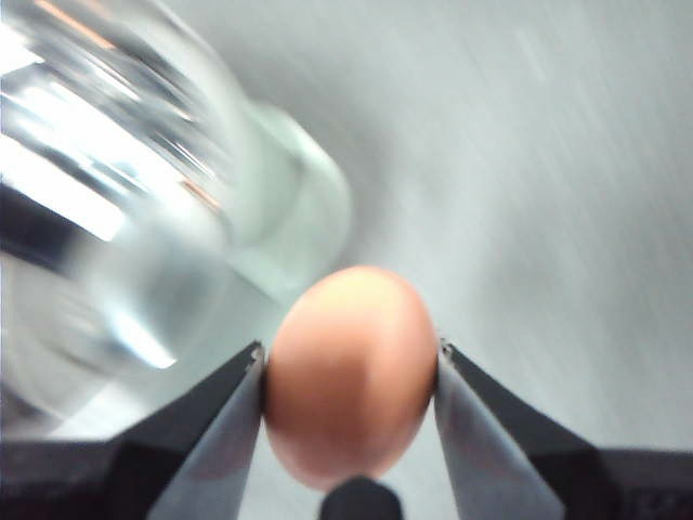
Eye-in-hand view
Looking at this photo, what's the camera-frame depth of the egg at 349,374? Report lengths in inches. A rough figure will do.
4 in
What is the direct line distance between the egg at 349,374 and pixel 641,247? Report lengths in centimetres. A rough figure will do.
26 cm
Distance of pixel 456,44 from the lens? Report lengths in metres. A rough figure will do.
0.37 m
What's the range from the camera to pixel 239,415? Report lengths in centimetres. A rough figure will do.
10 cm
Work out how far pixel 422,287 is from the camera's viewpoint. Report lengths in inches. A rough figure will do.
12 in
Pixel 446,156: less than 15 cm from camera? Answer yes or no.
No
